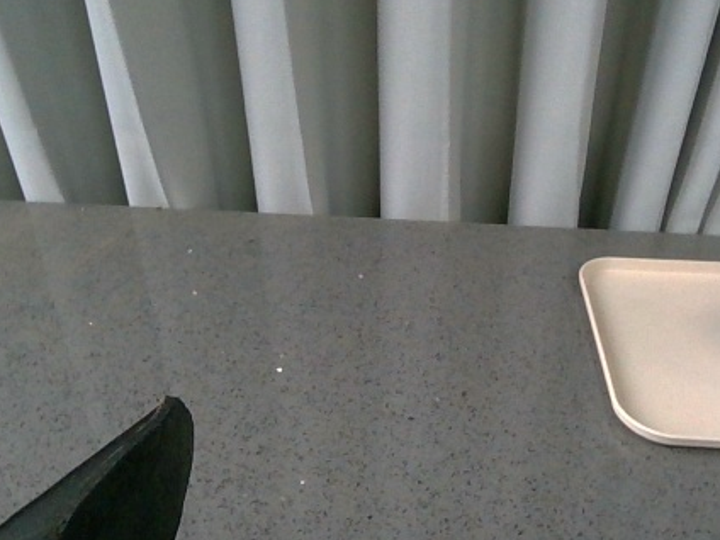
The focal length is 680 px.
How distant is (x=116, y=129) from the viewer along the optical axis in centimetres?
67.8

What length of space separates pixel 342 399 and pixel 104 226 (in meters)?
0.38

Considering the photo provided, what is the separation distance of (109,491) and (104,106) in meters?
0.69

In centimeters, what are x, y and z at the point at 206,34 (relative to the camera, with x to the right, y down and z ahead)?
(-14.4, -22.2, 65.2)

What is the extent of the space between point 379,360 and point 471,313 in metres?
0.10

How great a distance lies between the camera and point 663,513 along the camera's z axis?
1.202 ft

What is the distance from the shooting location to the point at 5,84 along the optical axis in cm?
66.6

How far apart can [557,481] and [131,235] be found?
1.572 feet

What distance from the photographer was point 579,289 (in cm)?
57.6

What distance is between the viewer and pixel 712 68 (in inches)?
22.74

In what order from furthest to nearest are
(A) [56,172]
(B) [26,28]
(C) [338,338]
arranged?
(A) [56,172], (B) [26,28], (C) [338,338]

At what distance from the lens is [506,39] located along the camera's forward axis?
615mm

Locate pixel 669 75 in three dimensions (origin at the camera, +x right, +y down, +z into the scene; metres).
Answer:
(0.273, -0.171, 0.581)

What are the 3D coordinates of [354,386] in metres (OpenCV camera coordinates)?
(-0.004, 0.081, 0.470)

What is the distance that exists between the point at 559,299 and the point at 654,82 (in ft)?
0.72

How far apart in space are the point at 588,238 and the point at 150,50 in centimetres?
45.0

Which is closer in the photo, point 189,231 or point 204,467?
point 204,467

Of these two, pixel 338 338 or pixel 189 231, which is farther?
pixel 189 231

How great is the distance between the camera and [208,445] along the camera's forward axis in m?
0.43

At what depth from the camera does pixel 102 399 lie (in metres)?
0.47

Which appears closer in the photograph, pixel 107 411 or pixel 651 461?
pixel 651 461

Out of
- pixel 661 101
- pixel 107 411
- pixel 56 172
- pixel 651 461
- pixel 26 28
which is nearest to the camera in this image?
pixel 651 461

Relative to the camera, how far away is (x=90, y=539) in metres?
0.07
